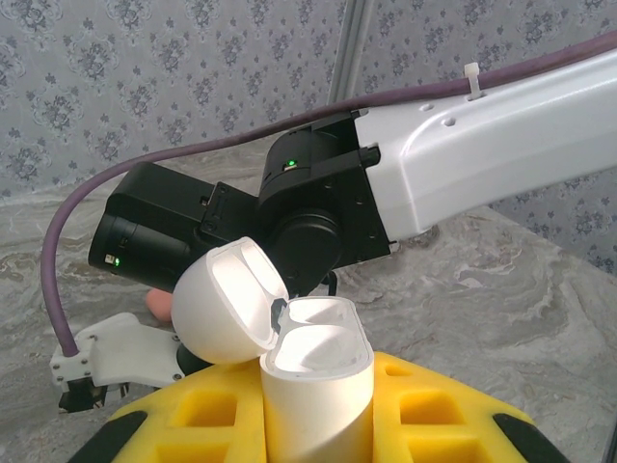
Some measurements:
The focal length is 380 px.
<question>I'd like to know the width of the lid at (x=226, y=294). Measure in inches.</question>
<answer>around 1.0 inches</answer>
